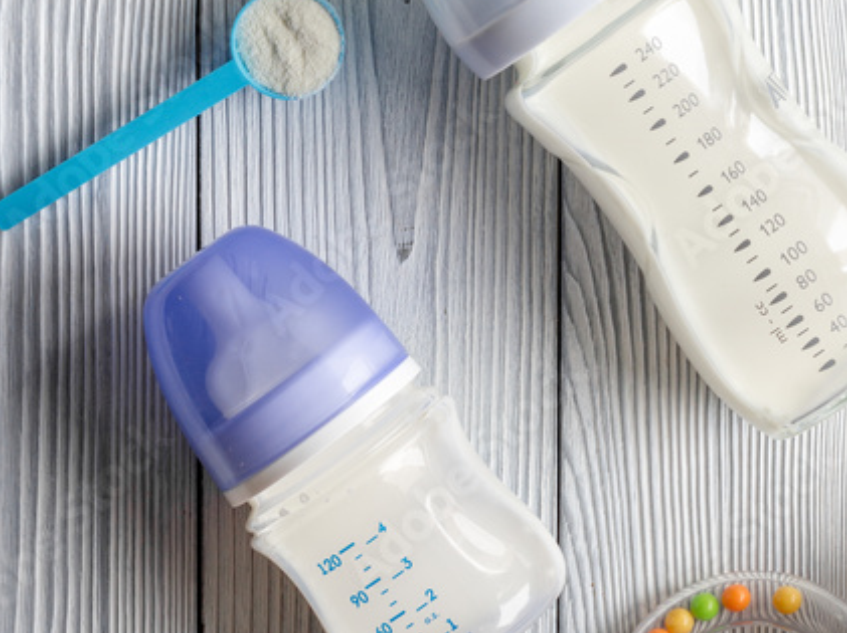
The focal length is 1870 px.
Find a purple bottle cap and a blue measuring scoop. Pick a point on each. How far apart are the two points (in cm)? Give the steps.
Purple bottle cap: pixel (260, 350), depth ≈ 44.0 cm
Blue measuring scoop: pixel (200, 97), depth ≈ 48.5 cm
Difference across the image ≈ 6.7 cm
Depth difference = 48.5 − 44.0 = 4.5 cm
Straight-line distance = √(difference across the image² + depth difference²) = √(6.7² + 4.5²) = 8.1 cm
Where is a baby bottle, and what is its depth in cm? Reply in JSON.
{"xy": [664, 109], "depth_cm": 47.2}
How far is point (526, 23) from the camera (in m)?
0.447
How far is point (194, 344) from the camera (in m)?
0.446
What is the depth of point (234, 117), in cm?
49.9
